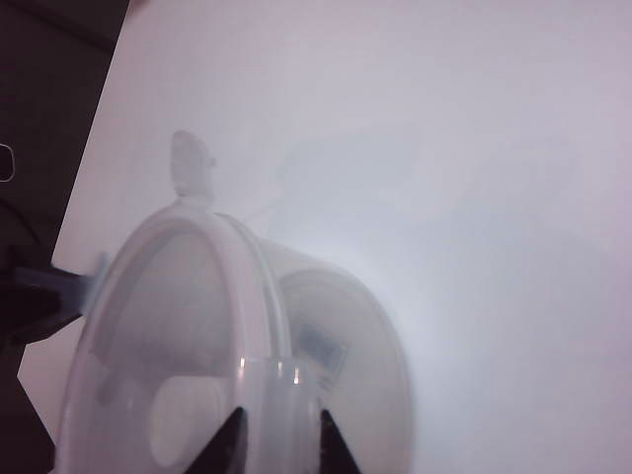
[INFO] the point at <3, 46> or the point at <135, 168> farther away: The point at <3, 46>
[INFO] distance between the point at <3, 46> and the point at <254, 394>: 2.79 m
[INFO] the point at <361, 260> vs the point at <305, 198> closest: The point at <361, 260>
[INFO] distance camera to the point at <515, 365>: 0.15 m
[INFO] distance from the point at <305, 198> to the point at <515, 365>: 0.15 m
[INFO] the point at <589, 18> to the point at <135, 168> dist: 0.47 m
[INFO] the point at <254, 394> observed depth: 0.11 m
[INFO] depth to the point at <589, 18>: 0.16 m
